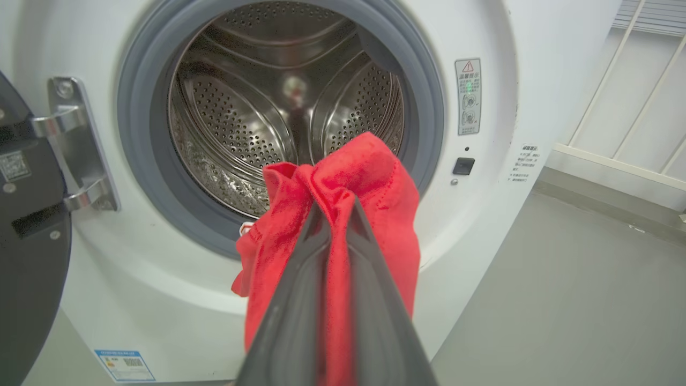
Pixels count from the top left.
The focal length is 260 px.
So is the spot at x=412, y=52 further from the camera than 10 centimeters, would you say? yes
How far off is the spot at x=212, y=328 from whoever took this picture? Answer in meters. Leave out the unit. 0.388
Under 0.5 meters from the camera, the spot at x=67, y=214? yes
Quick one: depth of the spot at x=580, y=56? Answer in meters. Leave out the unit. 0.251
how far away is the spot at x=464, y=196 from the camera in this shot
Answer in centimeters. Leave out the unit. 34.3
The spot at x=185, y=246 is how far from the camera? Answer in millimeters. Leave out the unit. 332
